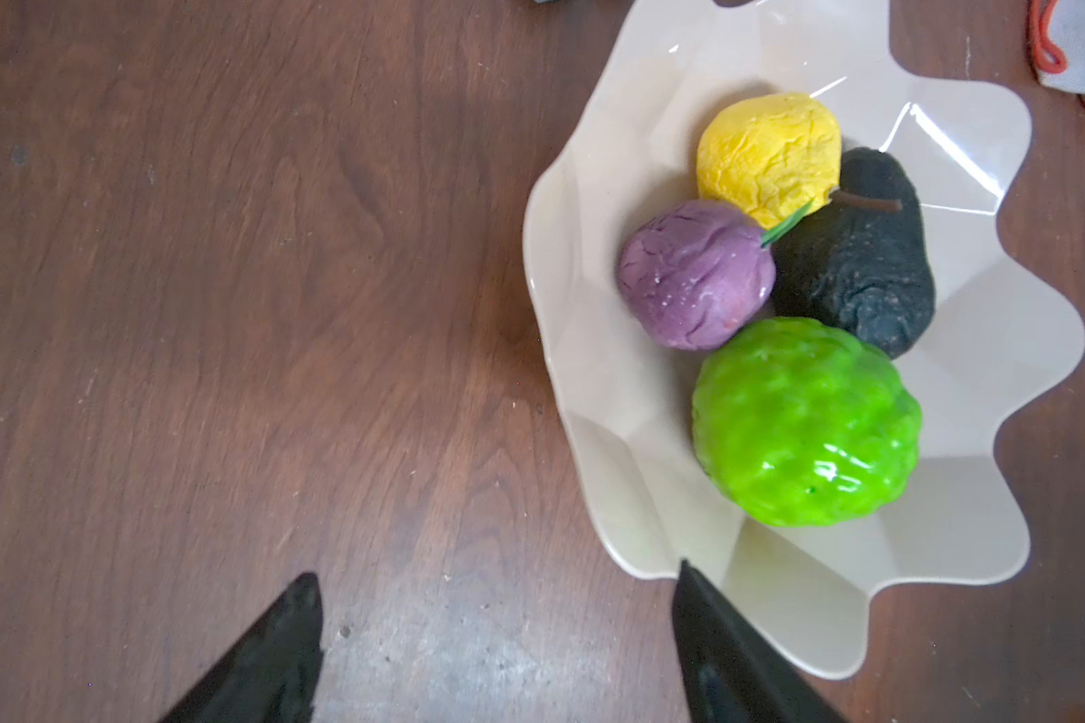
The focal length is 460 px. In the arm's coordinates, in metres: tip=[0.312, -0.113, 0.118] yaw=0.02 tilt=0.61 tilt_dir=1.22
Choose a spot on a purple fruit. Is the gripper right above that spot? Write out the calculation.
Purple fruit: at (693, 283)
Where the gripper would land: (435, 476)
Gap right in the picture ~ 0.090 m
Gap up in the picture ~ 0.073 m
Picture right, in the arm's axes = (cos(yaw), sin(yaw)) = (cos(0.02), sin(0.02)) = (1.000, 0.020)
Picture up, in the arm's axes = (-sin(yaw), cos(yaw)) = (-0.020, 1.000)
Move = gap right * picture right + gap up * picture up = 0.090 * (1.000, 0.020) + 0.073 * (-0.020, 1.000) = (0.089, 0.075) m
New position = tip + move = (0.312, -0.113) + (0.089, 0.075) = (0.401, -0.038) m
Distance to move = sqrt(0.089**2 + 0.075**2) = 0.116 m
Lined up (within 0.02 m)? 0.116 >= 0.02, so no
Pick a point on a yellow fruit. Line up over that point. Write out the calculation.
Yellow fruit: at (768, 155)
Where the gripper would land: (435, 476)
Gap right in the picture ~ 0.126 m
Gap up in the picture ~ 0.123 m
Picture right, in the arm's axes = (cos(yaw), sin(yaw)) = (cos(0.02), sin(0.02)) = (1.000, 0.020)
Picture up, in the arm's axes = (-sin(yaw), cos(yaw)) = (-0.020, 1.000)
Move = gap right * picture right + gap up * picture up = 0.126 * (1.000, 0.020) + 0.123 * (-0.020, 1.000) = (0.124, 0.126) m
New position = tip + move = (0.312, -0.113) + (0.124, 0.126) = (0.436, 0.013) m
Distance to move = sqrt(0.124**2 + 0.126**2) = 0.177 m
Lined up before moving (within 0.02 m)? 0.177 >= 0.02, so no
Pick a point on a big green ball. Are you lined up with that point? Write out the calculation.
Big green ball: at (807, 421)
Where the gripper would land: (435, 476)
Gap right in the picture ~ 0.122 m
Gap up in the picture ~ 0.026 m
Picture right, in the arm's axes = (cos(yaw), sin(yaw)) = (cos(0.02), sin(0.02)) = (1.000, 0.020)
Picture up, in the arm's axes = (-sin(yaw), cos(yaw)) = (-0.020, 1.000)
Move = gap right * picture right + gap up * picture up = 0.122 * (1.000, 0.020) + 0.026 * (-0.020, 1.000) = (0.121, 0.028) m
New position = tip + move = (0.312, -0.113) + (0.121, 0.028) = (0.433, -0.085) m
Distance to move = sqrt(0.121**2 + 0.028**2) = 0.124 m
Lined up (within 0.02 m)? 0.124 >= 0.02, so no
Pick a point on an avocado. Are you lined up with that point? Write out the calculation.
Avocado: at (864, 273)
Where the gripper would land: (435, 476)
Gap right in the picture ~ 0.173 m
Gap up in the picture ~ 0.080 m
Picture right, in the arm's axes = (cos(yaw), sin(yaw)) = (cos(0.02), sin(0.02)) = (1.000, 0.020)
Picture up, in the arm's axes = (-sin(yaw), cos(yaw)) = (-0.020, 1.000)
Move = gap right * picture right + gap up * picture up = 0.173 * (1.000, 0.020) + 0.080 * (-0.020, 1.000) = (0.171, 0.083) m
New position = tip + move = (0.312, -0.113) + (0.171, 0.083) = (0.483, -0.030) m
Distance to move = sqrt(0.171**2 + 0.083**2) = 0.190 m
Lined up (within 0.02 m)? 0.190 >= 0.02, so no
